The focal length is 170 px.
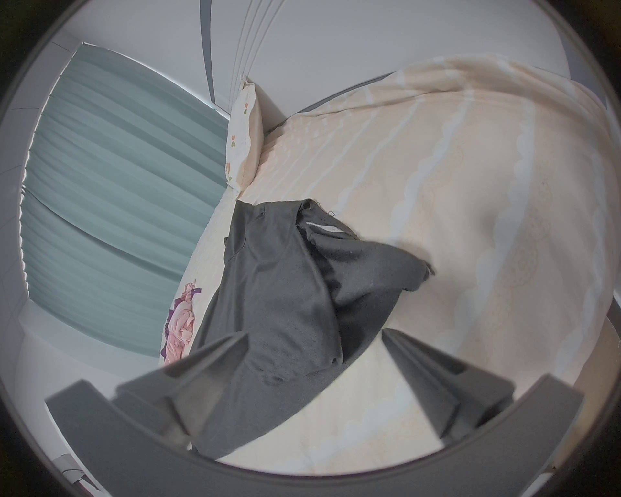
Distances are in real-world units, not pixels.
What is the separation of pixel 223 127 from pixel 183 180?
1.881 feet

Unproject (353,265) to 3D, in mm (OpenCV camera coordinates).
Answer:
(34, 13, 129)

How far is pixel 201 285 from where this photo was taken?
0.527 metres

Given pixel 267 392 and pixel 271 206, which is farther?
pixel 271 206

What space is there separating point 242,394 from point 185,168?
5.334 ft

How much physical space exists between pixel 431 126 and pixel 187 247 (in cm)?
181.3

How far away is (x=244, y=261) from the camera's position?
30.3cm

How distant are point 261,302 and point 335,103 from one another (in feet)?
1.463

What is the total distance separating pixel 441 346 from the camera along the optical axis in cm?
7.4

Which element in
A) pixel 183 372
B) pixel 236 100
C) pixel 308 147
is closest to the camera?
pixel 183 372

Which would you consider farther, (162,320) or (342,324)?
(162,320)

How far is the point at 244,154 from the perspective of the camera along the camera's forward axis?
521 millimetres

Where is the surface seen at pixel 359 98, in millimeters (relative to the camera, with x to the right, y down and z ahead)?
(96, -288, 247)

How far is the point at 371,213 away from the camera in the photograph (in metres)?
0.150

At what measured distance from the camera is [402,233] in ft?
0.396

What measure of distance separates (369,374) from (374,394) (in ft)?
0.048

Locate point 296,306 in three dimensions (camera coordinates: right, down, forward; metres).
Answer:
(-0.012, 0.054, 0.152)

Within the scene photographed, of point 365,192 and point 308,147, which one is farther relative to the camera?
point 308,147

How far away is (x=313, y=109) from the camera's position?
399 millimetres

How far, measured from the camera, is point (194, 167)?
1.178m

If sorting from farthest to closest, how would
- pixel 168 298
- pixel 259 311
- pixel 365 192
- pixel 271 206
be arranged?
pixel 168 298, pixel 271 206, pixel 259 311, pixel 365 192

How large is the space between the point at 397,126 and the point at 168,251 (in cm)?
186.1

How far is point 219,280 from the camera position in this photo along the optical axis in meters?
0.386
